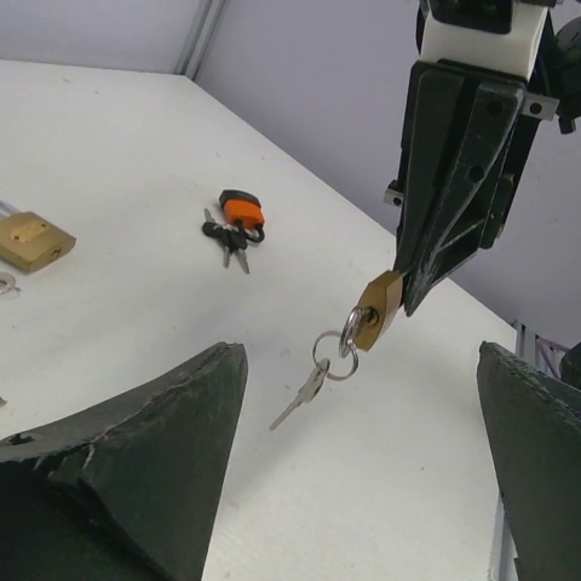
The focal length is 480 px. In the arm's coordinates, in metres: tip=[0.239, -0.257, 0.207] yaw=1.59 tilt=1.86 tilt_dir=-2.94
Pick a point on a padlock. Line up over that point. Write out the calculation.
Padlock: pixel (21, 239)
Going straight down, the gripper lands: below the picture
Error right in the picture: about -0.189 m
Error up in the picture: about 0.185 m
Picture right, in the arm's axes = (cos(yaw), sin(yaw)) = (cos(1.59), sin(1.59)) = (-0.019, 1.000)
Picture up, in the arm's axes = (-sin(yaw), cos(yaw)) = (-1.000, -0.019)
Move = error right * picture right + error up * picture up = -0.189 * (-0.019, 1.000) + 0.185 * (-1.000, -0.019) = (-0.181, -0.193) m
New position = tip + move = (0.239, -0.257) + (-0.181, -0.193) = (0.058, -0.450) m
Length of the move = sqrt((-0.181)^2 + (-0.193)^2) = 0.265 m
Lined up to begin with (within 0.02 m)? 0.265 >= 0.02, so no
